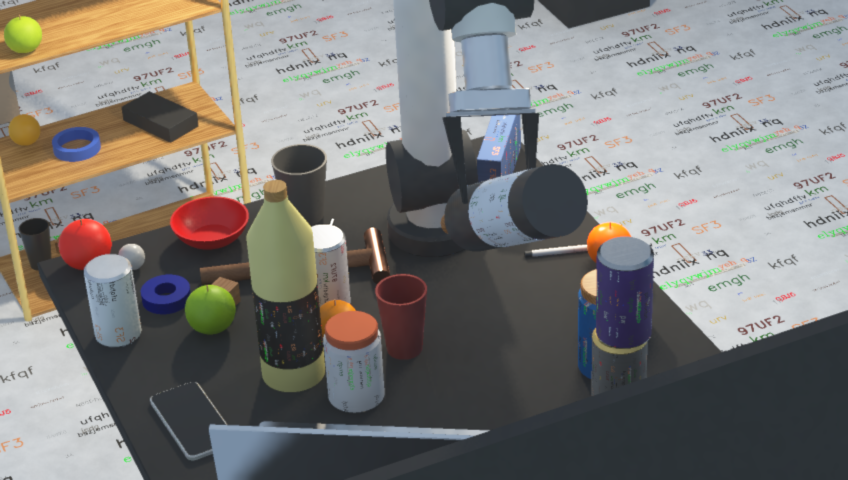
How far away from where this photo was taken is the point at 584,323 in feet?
8.649

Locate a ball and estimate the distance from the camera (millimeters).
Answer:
(133, 255), 2917 millimeters

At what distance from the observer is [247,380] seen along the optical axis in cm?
271.8

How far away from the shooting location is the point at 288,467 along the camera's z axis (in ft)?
7.722

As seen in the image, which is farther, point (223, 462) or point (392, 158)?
point (392, 158)

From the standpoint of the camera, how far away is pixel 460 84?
16.030 feet

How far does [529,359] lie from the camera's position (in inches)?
107.48

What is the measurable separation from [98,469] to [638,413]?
1896 millimetres

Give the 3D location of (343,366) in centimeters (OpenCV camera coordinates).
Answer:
(-10.7, 16.8, 260.0)

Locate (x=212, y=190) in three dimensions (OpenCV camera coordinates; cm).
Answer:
(-48.7, -11.4, 452.3)

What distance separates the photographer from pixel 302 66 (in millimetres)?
4991

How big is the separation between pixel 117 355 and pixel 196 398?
0.166 meters

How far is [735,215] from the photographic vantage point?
4.374 metres

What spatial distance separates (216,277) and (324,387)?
0.295 meters

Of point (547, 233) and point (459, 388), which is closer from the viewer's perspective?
point (547, 233)

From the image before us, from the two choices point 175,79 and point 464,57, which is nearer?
point 464,57

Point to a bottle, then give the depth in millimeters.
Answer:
(285, 294), 2597 millimeters

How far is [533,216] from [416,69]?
20.34 inches

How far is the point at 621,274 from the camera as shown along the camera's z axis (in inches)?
88.46
